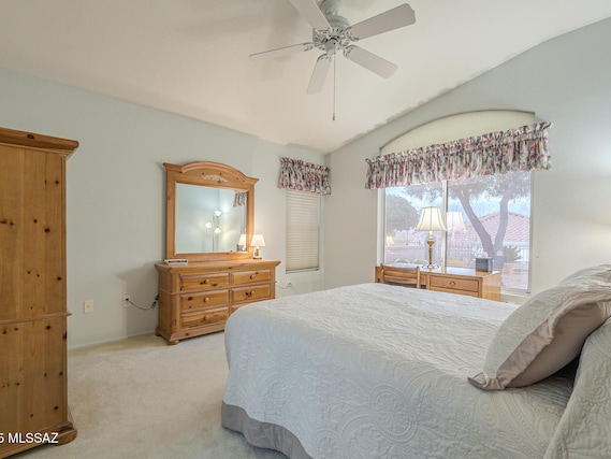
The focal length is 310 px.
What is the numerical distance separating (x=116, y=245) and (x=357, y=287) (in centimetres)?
247

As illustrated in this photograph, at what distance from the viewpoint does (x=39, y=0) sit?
6.74ft

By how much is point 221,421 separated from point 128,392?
834 mm

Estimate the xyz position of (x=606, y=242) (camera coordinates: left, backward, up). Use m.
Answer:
(-2.69, -2.72, -0.11)

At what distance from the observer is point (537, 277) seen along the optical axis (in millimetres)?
3097

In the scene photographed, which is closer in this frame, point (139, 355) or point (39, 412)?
point (39, 412)

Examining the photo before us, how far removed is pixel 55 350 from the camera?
1.67 m

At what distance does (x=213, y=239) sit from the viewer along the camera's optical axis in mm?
3792

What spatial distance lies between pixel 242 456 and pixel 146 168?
2.90 m

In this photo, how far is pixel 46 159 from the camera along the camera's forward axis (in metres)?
1.65

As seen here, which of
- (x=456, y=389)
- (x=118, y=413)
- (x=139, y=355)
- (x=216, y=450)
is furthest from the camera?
(x=139, y=355)

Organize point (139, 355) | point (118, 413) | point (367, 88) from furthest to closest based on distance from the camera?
point (367, 88) → point (139, 355) → point (118, 413)

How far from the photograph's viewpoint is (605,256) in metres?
2.73

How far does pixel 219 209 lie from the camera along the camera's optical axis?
3852mm

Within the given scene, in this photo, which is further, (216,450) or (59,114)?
(59,114)

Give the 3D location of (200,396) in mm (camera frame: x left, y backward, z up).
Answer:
(731, -2142, -1158)

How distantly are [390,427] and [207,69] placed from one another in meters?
3.07

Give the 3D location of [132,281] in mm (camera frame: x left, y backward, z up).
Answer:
(1838, -3281, -547)

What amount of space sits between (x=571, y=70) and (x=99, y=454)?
462cm

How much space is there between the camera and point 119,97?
10.2 ft

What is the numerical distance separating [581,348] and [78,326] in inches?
145

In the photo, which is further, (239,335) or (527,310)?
(239,335)

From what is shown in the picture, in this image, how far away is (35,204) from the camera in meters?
1.62
